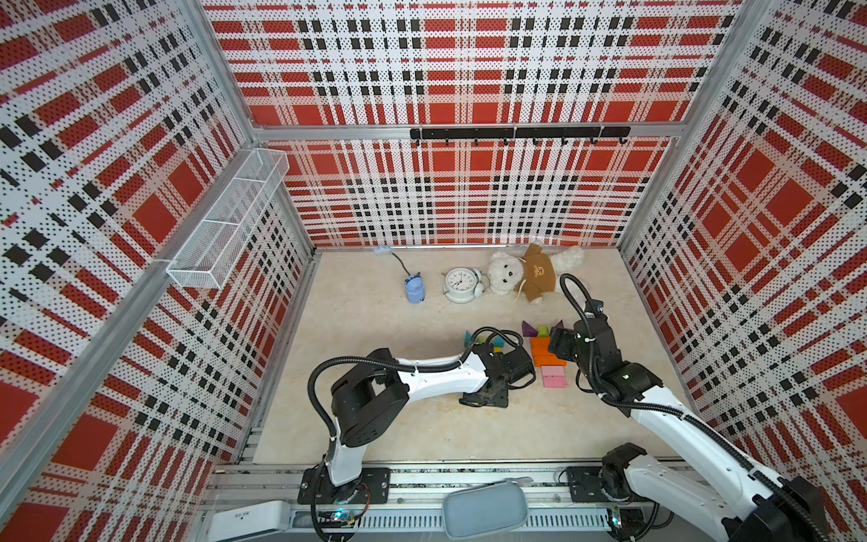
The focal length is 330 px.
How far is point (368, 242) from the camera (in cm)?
127.2
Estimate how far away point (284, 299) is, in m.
1.11
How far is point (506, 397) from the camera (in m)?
0.77
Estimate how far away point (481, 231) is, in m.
1.26
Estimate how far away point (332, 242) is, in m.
1.26
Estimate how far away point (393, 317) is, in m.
1.04
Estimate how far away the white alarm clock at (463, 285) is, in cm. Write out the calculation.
Edges: (443, 285), (483, 285)
Real size ≈ 13.0 cm
Apparent size = 483 - 443 = 40 px
Distance from the camera = focal length * real size / apparent size = 330 * 13.0 / 40 = 107.2 cm
